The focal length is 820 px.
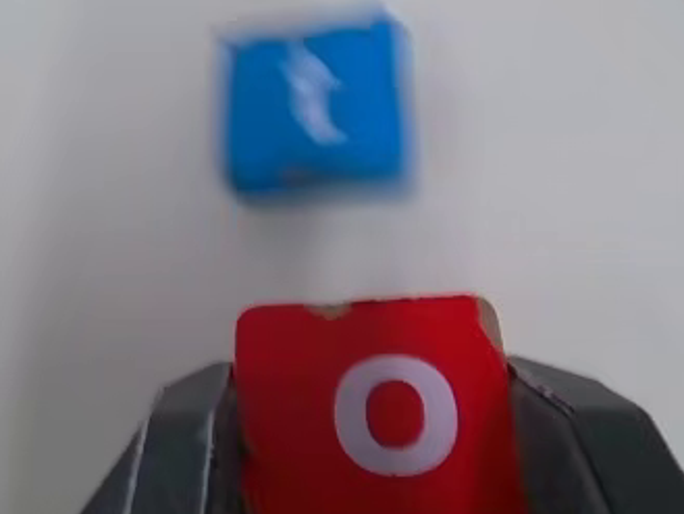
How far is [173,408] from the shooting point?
3.24 inches

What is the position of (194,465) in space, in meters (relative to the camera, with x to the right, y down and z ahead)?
(-0.013, 0.019, 0.072)

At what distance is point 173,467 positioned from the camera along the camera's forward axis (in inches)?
2.83

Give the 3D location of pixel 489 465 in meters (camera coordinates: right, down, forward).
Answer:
(0.016, 0.023, 0.091)

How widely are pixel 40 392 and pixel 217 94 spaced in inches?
2.50

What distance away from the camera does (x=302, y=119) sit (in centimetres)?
13.3

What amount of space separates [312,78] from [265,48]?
0.036 feet

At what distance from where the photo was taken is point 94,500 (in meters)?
0.069

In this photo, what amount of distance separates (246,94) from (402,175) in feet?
0.095

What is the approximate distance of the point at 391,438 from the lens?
9.3 cm

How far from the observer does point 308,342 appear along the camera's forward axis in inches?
3.90

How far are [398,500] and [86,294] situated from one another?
0.234 ft

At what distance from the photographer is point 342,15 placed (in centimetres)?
16.0

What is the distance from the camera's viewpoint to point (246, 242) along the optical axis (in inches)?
5.50

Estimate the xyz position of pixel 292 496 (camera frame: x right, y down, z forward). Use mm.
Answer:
(-6, 27, 91)

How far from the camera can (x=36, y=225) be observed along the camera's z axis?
143 mm

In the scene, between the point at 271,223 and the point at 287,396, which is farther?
the point at 271,223

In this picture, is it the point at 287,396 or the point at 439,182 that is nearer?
the point at 287,396
